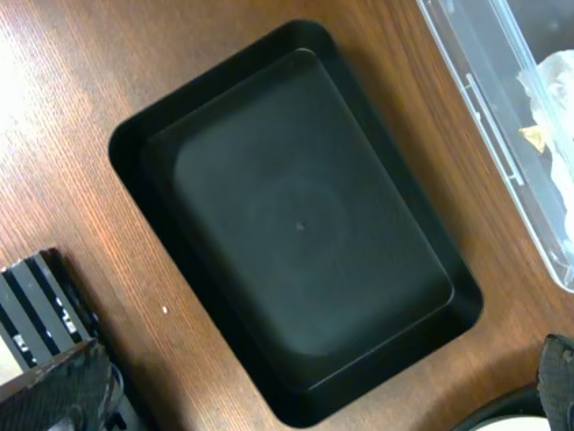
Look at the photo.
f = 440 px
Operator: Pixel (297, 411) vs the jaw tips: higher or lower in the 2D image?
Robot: Lower.
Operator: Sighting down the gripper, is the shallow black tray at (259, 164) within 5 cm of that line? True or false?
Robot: False.
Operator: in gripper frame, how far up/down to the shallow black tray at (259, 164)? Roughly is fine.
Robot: 2 in down.
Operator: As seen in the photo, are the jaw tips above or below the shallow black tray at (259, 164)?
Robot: Below.
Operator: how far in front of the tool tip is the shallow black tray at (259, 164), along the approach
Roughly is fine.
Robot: 11 in.
